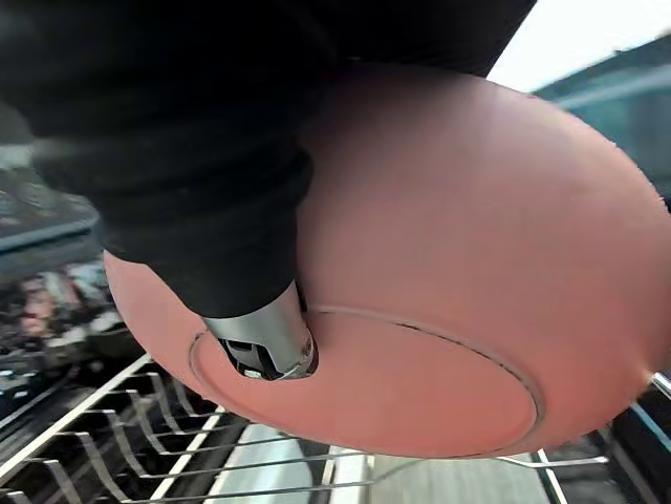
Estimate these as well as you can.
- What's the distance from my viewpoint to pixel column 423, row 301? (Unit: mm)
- ~80 mm
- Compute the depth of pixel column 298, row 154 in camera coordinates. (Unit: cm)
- ~6.2 cm
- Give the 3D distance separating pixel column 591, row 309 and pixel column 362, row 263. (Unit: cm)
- ~5.8 cm
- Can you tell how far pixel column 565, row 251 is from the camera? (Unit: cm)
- ~7.4 cm
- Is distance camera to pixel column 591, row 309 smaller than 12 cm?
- yes
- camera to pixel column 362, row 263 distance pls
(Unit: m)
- ~0.078 m
